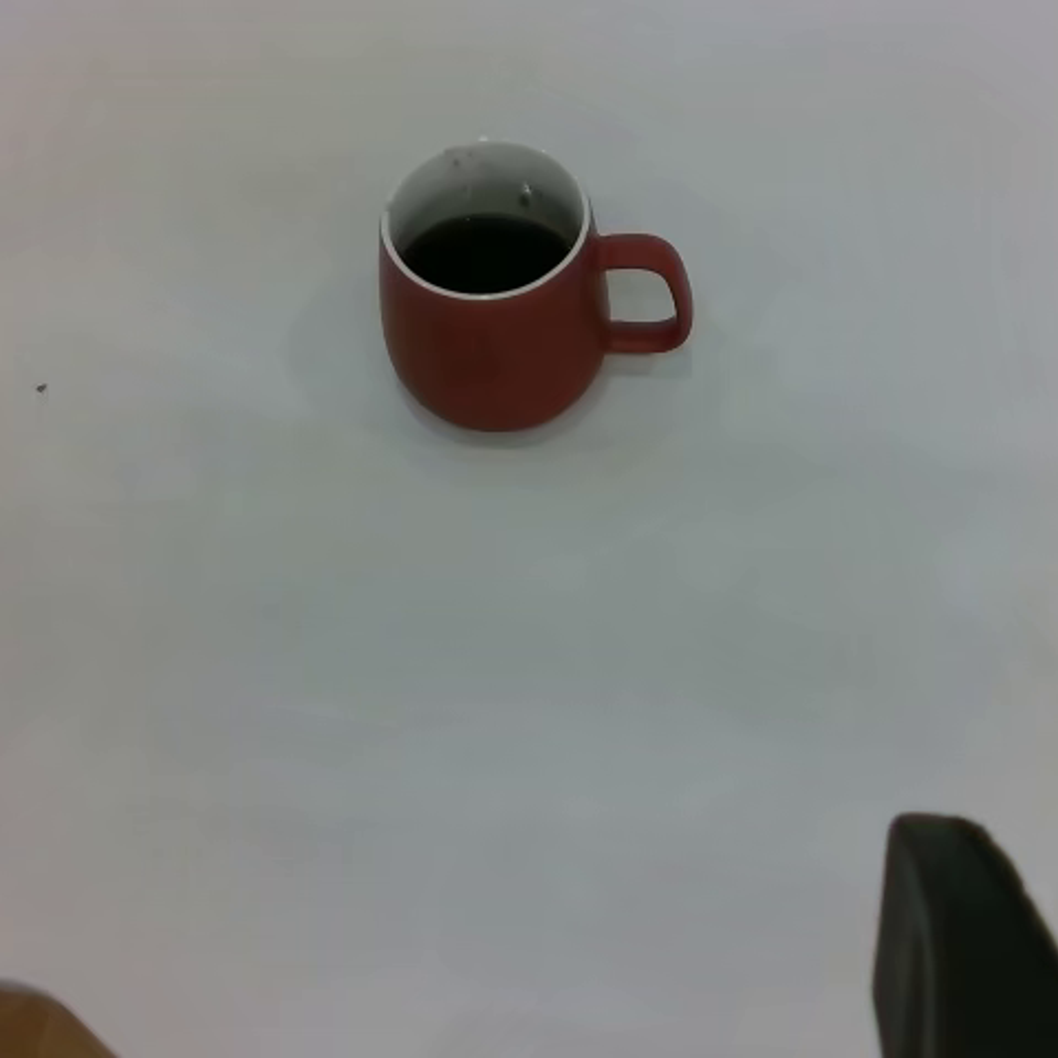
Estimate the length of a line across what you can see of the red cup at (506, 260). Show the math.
Physical span: about 11.2 cm
Endpoints: (445, 153), (583, 394)
Apparent span = sqrt((583 - 445)^2 + (394 - 153)^2) = 278 px
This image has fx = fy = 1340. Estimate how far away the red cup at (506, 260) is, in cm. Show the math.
Depth = focal length * physical span / apparent span = 1340 * 11.2 / 278 = 54.0 cm
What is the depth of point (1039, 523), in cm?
54.5
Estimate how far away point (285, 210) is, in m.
0.64
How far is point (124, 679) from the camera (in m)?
0.52
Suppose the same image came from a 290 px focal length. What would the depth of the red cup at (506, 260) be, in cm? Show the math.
Depth = focal length * physical span / apparent span = 290 * 11.2 / 278 = 11.7 cm
